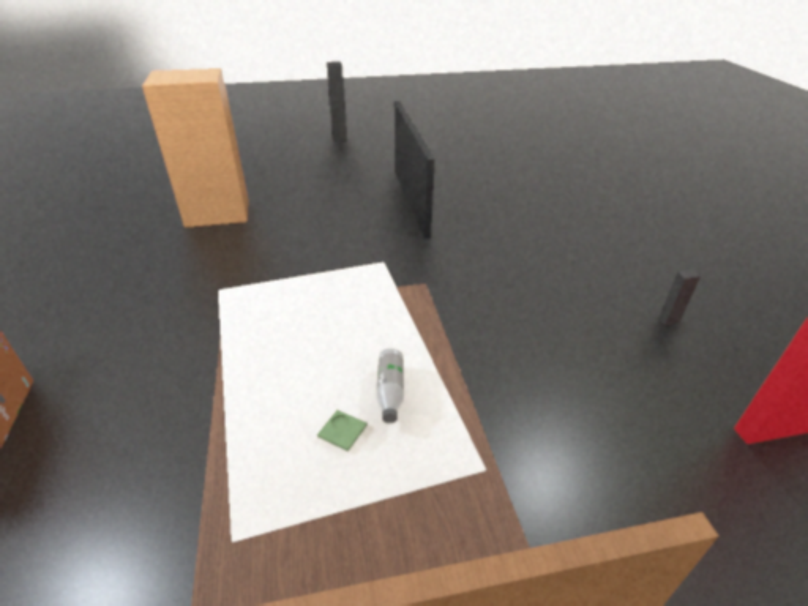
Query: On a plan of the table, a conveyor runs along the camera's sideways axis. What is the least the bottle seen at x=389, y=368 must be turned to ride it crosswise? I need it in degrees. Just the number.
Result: 1
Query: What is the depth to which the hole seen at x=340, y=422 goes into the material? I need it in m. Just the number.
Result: 0.005
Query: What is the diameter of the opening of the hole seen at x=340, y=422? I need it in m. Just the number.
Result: 0.034
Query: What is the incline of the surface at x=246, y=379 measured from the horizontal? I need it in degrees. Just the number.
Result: 0
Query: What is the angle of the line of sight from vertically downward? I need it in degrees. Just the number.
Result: 51
